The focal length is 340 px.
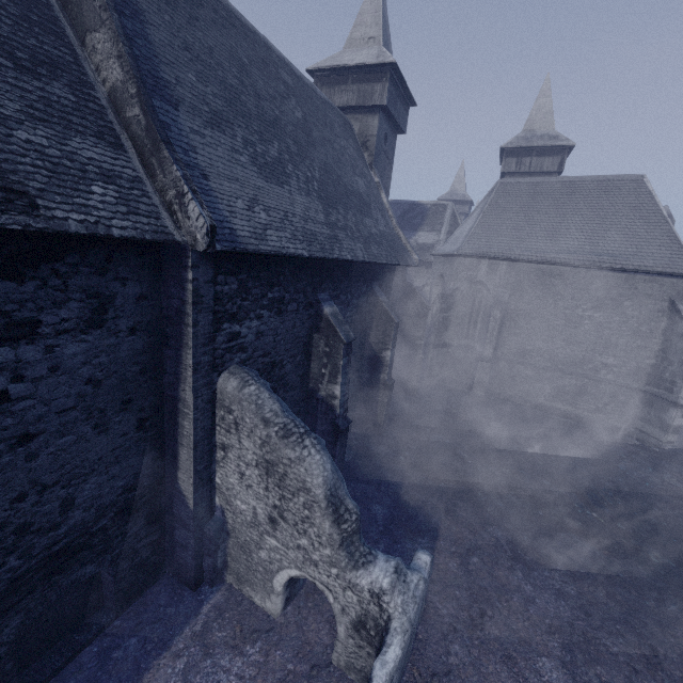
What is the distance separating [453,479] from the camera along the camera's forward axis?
38.2 feet

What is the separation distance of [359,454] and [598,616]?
7377 millimetres

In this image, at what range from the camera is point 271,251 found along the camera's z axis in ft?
21.5

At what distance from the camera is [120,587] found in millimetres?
6332

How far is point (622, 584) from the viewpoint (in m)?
8.28

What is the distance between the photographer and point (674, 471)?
538 inches

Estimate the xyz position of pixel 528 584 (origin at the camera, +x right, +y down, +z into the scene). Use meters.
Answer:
(4.40, 5.70, 8.02)

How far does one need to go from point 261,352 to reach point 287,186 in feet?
14.3

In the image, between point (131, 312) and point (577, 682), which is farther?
point (577, 682)

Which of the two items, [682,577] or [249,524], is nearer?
[249,524]

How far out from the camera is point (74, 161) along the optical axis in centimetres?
445

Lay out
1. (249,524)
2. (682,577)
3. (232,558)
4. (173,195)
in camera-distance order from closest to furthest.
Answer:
(173,195) → (249,524) → (232,558) → (682,577)

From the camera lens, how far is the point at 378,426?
14.0 meters

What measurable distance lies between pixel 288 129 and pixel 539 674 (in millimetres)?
13781

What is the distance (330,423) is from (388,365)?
4.41 metres

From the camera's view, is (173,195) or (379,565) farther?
(379,565)

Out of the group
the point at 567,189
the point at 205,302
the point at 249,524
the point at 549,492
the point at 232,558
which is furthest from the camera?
the point at 567,189

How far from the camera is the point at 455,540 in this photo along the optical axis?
29.8 feet

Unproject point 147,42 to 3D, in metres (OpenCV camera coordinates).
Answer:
(-3.41, -5.26, 6.00)

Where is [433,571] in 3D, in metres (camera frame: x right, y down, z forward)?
(2.19, 5.46, 8.11)

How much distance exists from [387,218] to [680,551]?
15.4 m

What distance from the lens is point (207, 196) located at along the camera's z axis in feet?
18.9

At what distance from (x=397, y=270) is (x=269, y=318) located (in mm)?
9512
